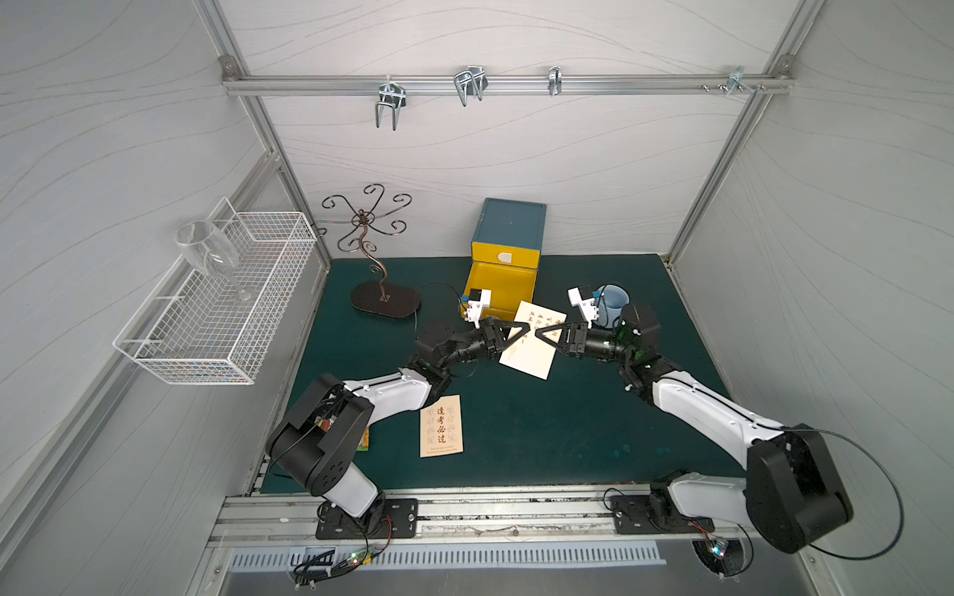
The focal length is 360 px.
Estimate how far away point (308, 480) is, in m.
0.437
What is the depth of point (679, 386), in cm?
58.3
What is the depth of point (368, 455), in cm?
83.2
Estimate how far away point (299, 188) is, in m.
1.039
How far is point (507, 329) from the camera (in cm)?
75.4
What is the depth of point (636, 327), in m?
0.625
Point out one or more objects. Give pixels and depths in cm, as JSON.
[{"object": "teal drawer cabinet", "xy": [506, 222], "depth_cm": 102.7}, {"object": "aluminium front rail", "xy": [264, 520], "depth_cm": 76.8}, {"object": "brown metal jewelry stand", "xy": [386, 299], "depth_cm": 111.2}]
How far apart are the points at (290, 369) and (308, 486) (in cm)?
68.2
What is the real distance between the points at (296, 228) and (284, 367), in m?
0.480
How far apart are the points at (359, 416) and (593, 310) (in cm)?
48.6
